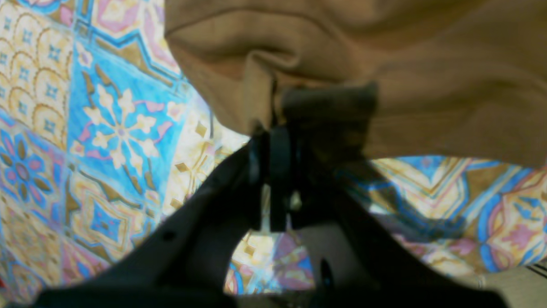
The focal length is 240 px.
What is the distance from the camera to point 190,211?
0.226 feet

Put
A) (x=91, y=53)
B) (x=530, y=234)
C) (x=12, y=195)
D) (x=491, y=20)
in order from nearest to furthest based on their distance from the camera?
(x=491, y=20)
(x=530, y=234)
(x=91, y=53)
(x=12, y=195)

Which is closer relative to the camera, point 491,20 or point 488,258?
point 491,20

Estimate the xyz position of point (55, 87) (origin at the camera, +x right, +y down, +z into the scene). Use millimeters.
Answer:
(-164, -50, 185)

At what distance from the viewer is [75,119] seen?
0.620 feet

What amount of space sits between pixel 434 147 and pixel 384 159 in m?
0.03

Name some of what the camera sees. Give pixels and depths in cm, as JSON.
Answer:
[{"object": "table", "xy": [97, 128], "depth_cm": 18.6}, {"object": "t-shirt", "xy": [433, 82], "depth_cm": 11.1}]

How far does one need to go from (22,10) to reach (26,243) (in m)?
0.23

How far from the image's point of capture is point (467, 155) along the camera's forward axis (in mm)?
123

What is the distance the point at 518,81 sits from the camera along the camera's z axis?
0.346 ft

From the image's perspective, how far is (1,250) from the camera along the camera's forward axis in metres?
0.27

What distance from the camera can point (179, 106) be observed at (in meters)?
0.16

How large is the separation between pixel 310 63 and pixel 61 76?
18.4 cm

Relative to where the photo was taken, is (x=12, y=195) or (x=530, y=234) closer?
(x=530, y=234)

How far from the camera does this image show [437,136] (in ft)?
0.40

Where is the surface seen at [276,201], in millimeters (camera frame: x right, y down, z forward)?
(1, 18, 92)

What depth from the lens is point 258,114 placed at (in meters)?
0.13

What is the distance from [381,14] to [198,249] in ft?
0.39
